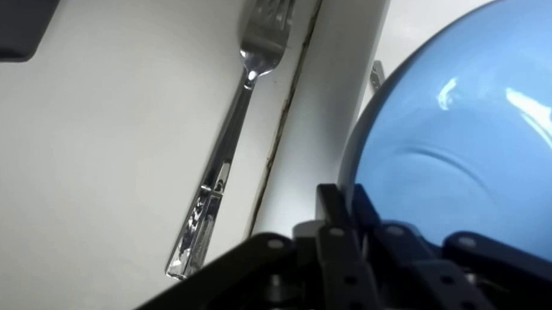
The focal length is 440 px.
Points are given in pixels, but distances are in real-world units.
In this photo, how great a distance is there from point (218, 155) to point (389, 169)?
0.370 ft

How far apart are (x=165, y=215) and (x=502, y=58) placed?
0.186m

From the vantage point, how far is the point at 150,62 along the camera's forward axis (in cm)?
25.7

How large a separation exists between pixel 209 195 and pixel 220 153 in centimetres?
2.6

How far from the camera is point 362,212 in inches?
5.67

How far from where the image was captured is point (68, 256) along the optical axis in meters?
0.238

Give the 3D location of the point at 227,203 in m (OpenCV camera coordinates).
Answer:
(-0.029, 0.029, 0.261)

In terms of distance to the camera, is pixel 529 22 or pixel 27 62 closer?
pixel 529 22

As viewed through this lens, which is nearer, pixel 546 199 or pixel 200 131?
pixel 546 199

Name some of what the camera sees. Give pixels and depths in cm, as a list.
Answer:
- kitchen counter [104, 143]: 24.7 cm
- fork [228, 143]: 26.4 cm

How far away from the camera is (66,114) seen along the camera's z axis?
24.4cm

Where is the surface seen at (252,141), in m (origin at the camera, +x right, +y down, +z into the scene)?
(-0.015, -0.008, 0.267)

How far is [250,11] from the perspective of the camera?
0.273 metres

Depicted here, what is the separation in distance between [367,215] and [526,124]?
0.314 ft

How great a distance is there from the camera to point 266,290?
0.379 feet

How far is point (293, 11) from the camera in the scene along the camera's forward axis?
10.84 inches

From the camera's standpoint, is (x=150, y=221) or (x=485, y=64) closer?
(x=485, y=64)

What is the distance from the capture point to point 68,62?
0.246 meters
